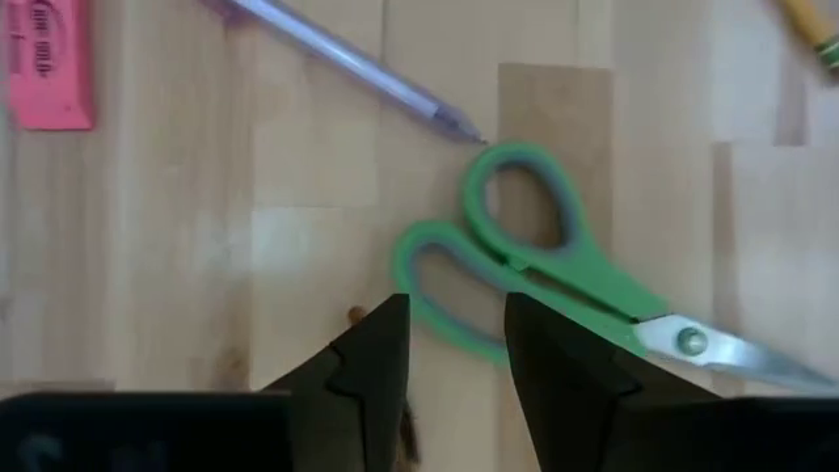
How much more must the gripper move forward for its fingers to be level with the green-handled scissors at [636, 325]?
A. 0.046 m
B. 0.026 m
A.
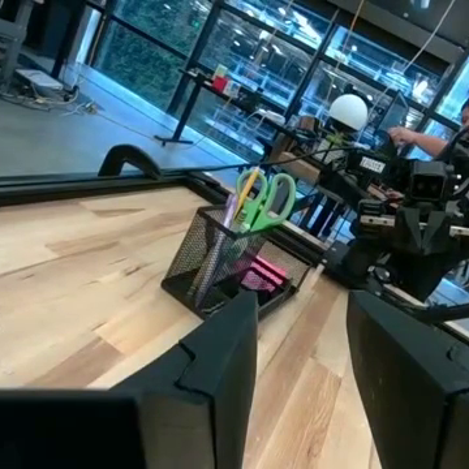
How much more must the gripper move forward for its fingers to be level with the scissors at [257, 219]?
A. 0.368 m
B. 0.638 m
A.
